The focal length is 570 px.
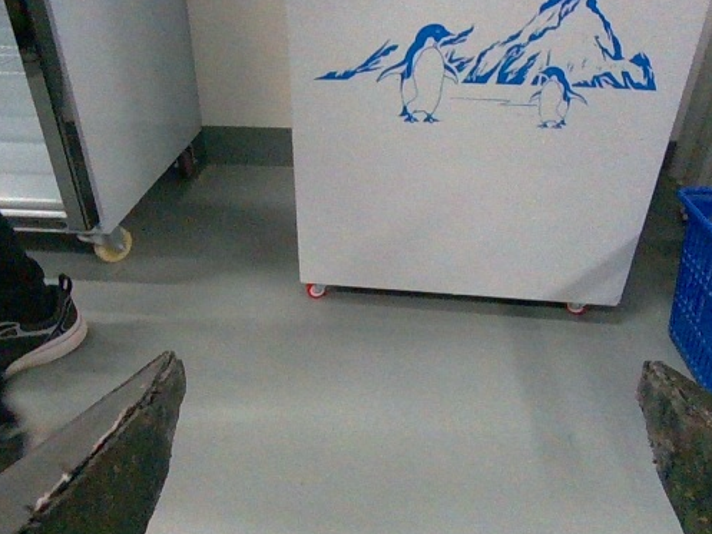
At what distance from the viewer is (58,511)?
0.216 ft

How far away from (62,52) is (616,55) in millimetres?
767

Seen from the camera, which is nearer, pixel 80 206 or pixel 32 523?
pixel 32 523

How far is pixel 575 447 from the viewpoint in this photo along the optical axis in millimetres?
739

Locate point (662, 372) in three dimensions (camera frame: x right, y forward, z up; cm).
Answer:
(5.1, 9.4, -1.8)

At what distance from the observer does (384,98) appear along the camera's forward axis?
77.1cm

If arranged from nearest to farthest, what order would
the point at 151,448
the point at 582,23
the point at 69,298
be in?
the point at 151,448 → the point at 582,23 → the point at 69,298

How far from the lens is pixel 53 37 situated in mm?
812

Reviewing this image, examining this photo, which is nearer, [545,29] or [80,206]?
[545,29]

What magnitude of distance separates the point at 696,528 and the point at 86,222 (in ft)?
3.403

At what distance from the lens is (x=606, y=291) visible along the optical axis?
895mm

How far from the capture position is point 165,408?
0.092 meters

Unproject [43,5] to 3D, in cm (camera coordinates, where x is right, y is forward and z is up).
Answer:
(-43.5, 78.5, 36.5)

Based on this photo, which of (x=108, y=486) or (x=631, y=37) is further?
(x=631, y=37)

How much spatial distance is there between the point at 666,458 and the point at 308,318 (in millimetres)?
833

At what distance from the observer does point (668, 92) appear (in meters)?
0.725

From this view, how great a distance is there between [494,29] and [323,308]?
1.595ft

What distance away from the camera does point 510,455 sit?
28.76 inches

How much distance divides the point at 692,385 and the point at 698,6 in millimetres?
754

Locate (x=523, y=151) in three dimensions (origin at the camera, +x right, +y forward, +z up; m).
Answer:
(0.232, 0.785, 0.160)

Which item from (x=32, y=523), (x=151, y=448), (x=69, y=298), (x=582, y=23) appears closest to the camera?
(x=32, y=523)

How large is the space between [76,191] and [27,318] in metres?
0.220

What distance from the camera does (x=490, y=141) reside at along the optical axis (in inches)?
30.84
